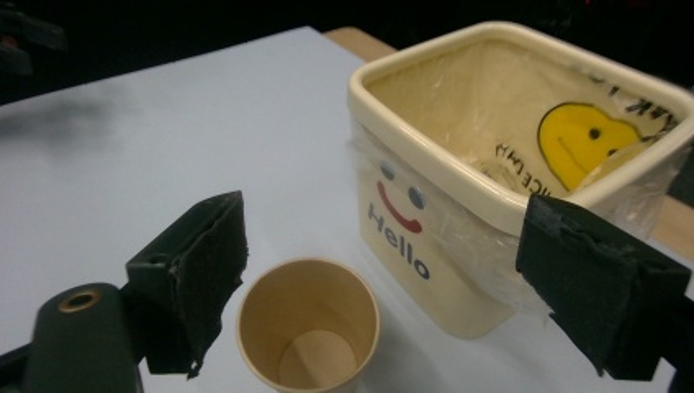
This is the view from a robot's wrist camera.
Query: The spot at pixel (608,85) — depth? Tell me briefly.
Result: Somewhere near 0.230 metres.
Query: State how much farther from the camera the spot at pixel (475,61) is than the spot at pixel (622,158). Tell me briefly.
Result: Estimated 0.093 metres.
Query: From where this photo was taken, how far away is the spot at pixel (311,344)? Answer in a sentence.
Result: The spot at pixel (311,344) sits about 0.251 metres away.
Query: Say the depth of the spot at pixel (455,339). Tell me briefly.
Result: Maybe 0.256 metres.
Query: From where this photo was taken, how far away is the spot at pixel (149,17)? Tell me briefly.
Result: 0.529 metres or so.
